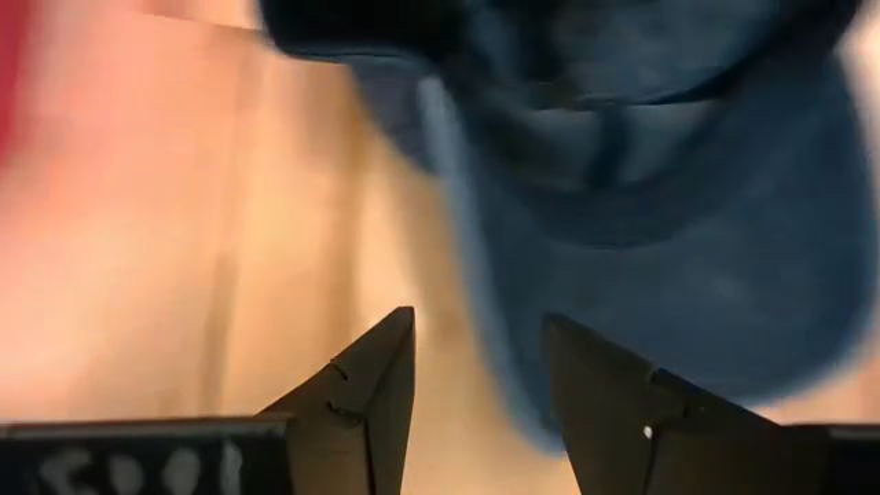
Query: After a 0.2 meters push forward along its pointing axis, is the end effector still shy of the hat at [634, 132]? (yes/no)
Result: no
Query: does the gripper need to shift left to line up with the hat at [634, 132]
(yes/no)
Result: no
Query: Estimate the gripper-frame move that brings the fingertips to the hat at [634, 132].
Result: right: 0.069 meters / up: 0.039 meters / forward: 0.095 meters
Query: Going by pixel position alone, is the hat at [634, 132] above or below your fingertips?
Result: above
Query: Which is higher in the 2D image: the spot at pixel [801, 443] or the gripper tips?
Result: the gripper tips
